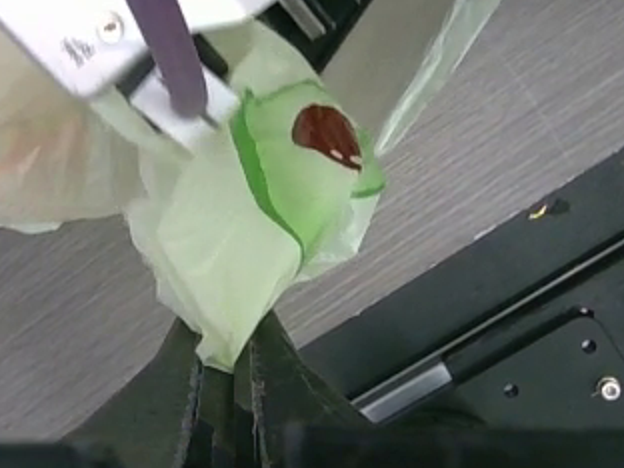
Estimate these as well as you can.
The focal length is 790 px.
Estimate depth: the spot at pixel (515, 239). Measure in millimeters.
382 mm
Checking: how far is the spot at pixel (295, 45) from the spot at pixel (541, 21), in millimeters?
178 mm
Say which is more distant from the camera: the spot at pixel (45, 371) or the spot at pixel (293, 381).
the spot at pixel (45, 371)
Could you figure out which of the spot at pixel (65, 269) and the spot at pixel (303, 239) is farther away?
the spot at pixel (65, 269)
From this vantage point, how far off is the spot at pixel (295, 45), in millimeters?
216 mm
Depth estimate for the spot at pixel (541, 21), please. Measure in millimeters.
354 mm
Between the spot at pixel (65, 269) and the spot at pixel (515, 239), what's the distance, in millimeters?
220 mm
